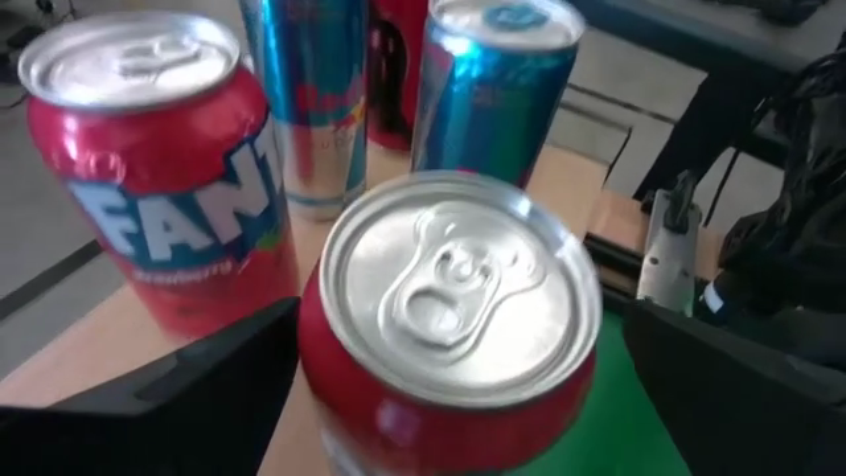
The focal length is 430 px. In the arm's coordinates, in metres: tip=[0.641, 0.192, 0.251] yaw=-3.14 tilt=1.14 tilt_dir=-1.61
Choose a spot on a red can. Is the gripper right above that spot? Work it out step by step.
Red can: pixel (151, 198)
Going straight down, the gripper lands at: (466, 316)
Error right in the image ≈ -0.088 m
Error up in the image ≈ 0.027 m
Image right, in the arm's axes = (cos(yaw), sin(yaw)) = (cos(-3.14), sin(-3.14)) = (-1.000, -0.002)
Image up, in the arm's axes = (-sin(yaw), cos(yaw)) = (0.002, -1.000)
Move = error right × image right + error up × image up = -0.088 × (-1.000, -0.002) + 0.027 × (0.002, -1.000) = (0.088, -0.027) m
Target = tip + move = (0.641, 0.192) + (0.088, -0.027) = (0.729, 0.165) m
Distance to move = √(0.088² + (-0.027)²) = 0.092 m
Lined up (within 0.02 m)? 0.092 ≥ 0.02, so no
